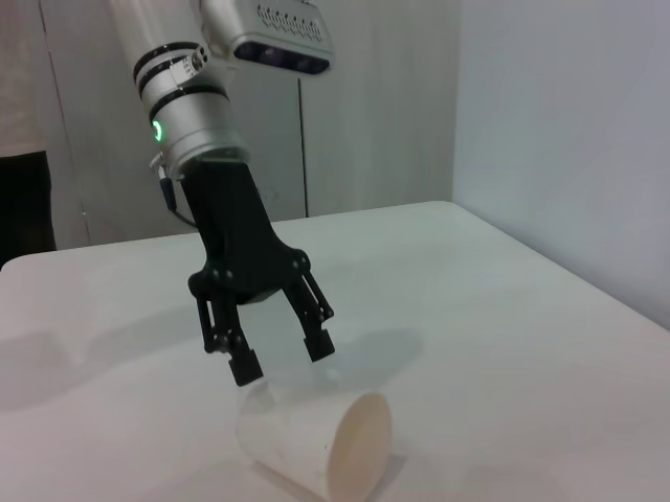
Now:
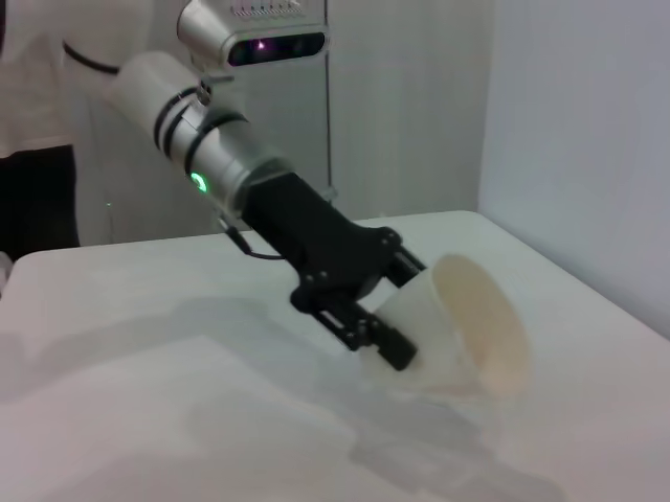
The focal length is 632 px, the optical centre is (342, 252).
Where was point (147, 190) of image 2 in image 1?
[122, 196]
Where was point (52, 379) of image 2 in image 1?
[46, 375]
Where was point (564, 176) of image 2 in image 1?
[532, 162]
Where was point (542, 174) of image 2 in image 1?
[511, 161]
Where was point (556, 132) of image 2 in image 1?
[522, 120]
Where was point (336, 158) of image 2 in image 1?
[310, 157]
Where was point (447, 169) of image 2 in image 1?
[420, 163]
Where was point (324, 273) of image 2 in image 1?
moved
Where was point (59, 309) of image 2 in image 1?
[46, 309]
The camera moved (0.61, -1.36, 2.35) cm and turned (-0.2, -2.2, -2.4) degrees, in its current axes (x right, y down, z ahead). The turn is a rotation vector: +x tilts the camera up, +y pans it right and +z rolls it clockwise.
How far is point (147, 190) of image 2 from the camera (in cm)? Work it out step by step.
Same point in image 1: (122, 196)
Lens distortion: small
With the camera's turn undone = (122, 196) rotated by (0.2, 2.2, 2.4) degrees = (151, 186)
Disparity in x = 151 - 147 = 4 px, too small to triangulate
Depth: about 191.2 cm
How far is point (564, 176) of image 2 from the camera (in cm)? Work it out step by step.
Same point in image 1: (532, 162)
Lens distortion: small
With the camera's turn undone = (532, 162) rotated by (0.2, 2.2, 2.4) degrees = (563, 167)
Disparity in y = 167 - 176 = -9 px, too small to triangulate
Depth: about 80.8 cm
